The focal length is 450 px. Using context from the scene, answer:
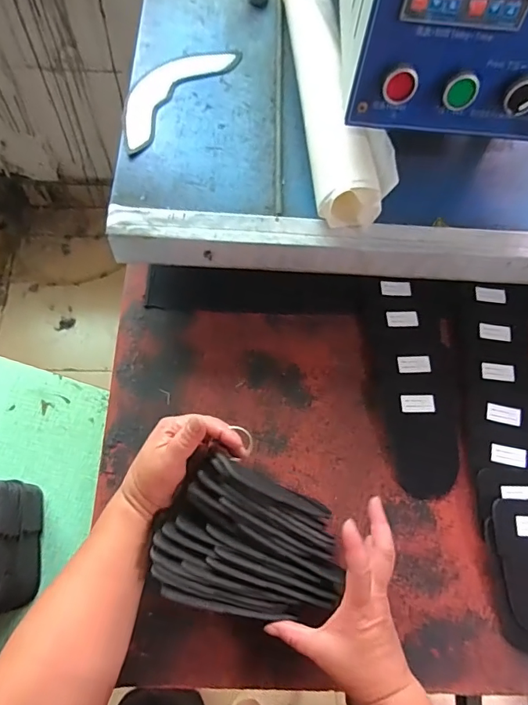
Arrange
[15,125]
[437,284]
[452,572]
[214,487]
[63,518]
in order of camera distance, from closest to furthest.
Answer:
[214,487]
[452,572]
[63,518]
[437,284]
[15,125]

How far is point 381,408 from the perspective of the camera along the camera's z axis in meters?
0.550

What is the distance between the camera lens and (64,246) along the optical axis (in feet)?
5.012

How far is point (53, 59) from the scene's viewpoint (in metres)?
1.161

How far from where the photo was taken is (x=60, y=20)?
3.565 ft

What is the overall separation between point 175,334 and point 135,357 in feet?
0.189

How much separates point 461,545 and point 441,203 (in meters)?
0.380

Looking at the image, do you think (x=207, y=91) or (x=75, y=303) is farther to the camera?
(x=75, y=303)

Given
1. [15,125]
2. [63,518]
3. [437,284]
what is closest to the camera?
[63,518]

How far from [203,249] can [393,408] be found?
11.36 inches

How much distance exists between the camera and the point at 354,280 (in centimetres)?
61.7

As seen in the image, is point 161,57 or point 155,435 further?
point 161,57

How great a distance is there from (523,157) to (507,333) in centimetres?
20.6

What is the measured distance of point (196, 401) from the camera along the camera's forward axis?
536 millimetres

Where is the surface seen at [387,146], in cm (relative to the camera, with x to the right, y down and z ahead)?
(12.2, -20.3, 47.6)

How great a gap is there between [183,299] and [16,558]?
36.3 centimetres

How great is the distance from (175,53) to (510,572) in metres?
0.715

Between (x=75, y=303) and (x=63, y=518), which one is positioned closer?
(x=63, y=518)

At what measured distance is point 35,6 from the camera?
1.052 metres

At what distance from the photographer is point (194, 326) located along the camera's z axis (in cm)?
57.8

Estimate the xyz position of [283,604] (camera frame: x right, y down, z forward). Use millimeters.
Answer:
(18, 226, 391)

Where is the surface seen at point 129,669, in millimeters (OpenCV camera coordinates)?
(-130, 307, 411)

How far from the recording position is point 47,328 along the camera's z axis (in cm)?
141.3
